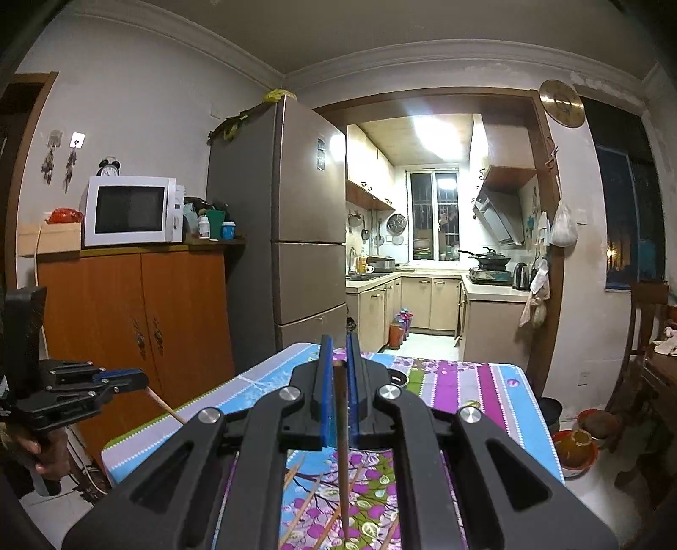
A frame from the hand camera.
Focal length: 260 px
Estimate depth: point (x=207, y=156). I need it in feet. Roughly is fine. Answer in a sentence.
That's 4 ft.
does point (x=317, y=339) exceed 2.4 ft in distance from the camera
Yep.
Which of point (x=339, y=195) or point (x=279, y=226) is the shorter distance from the camera? Answer in a sentence.
Point (x=279, y=226) is nearer.
Could you work out the distance between point (x=207, y=156) and point (x=465, y=263)? I need it in feet. Roughly is fine. Tell me briefly.
Estimated: 11 ft.
Depth of point (x=465, y=263) from the viewer? I need it in feet. Roughly is fine. Tell me briefly.
Close to 11 ft.
Any idea how far point (x=279, y=226) is from point (x=438, y=210)? I need it in feet. Roughly is fine. Tell me briefly.
Best guess: 10 ft.
Tell me how far it is between point (x=436, y=199) and point (x=317, y=339). I need it in feet. Roughly is fine. Answer in a sentence.
They're about 10 ft apart.
